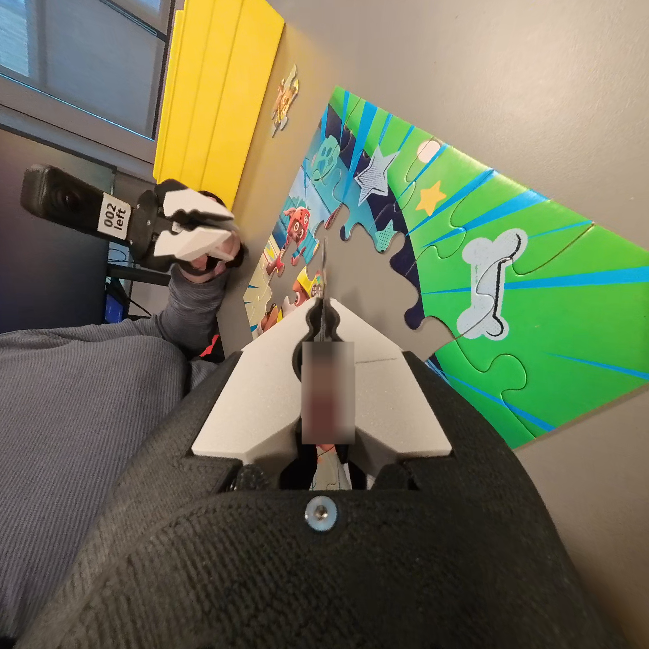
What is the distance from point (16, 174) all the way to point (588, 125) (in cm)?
182.1

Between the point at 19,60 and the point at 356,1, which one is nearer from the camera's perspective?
the point at 356,1

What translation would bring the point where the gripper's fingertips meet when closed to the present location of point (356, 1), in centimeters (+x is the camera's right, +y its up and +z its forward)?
(2.5, 23.8, 5.9)

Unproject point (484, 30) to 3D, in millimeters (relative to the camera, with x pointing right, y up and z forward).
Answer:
(74, 136, 126)

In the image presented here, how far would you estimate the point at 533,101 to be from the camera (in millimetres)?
107

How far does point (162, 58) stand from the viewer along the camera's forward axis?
212.3 centimetres

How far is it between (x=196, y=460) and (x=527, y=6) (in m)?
0.204

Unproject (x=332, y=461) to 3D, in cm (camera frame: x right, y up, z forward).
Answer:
(0.5, -9.0, 17.9)

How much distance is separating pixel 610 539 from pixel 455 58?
0.670 feet

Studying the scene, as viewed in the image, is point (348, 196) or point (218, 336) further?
point (218, 336)

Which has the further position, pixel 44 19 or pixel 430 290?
pixel 44 19

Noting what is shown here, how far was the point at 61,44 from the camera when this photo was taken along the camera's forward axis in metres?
1.910

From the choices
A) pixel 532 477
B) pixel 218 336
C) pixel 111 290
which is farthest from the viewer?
pixel 111 290

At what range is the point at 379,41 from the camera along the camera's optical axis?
7.29 inches

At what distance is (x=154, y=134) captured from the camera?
2.379 metres

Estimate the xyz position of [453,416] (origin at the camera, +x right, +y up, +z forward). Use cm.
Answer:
(3.4, -2.5, 7.3)

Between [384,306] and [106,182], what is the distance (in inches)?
66.20

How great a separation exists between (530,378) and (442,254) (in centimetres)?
6.5

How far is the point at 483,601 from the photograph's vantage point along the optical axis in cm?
4.0

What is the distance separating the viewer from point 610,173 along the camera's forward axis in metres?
0.087

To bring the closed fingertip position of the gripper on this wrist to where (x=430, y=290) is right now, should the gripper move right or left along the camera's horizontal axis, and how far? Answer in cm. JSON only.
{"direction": "right", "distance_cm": 5.2}

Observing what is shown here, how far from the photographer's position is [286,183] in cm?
27.9

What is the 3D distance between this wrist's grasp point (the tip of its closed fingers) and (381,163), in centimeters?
9.7

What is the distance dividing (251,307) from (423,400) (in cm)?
27.0

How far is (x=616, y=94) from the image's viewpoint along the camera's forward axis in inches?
3.46

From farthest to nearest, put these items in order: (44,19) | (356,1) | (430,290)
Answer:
(44,19) → (356,1) → (430,290)

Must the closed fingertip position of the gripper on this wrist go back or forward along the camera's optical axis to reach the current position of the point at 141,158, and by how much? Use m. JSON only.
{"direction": "forward", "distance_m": 2.264}
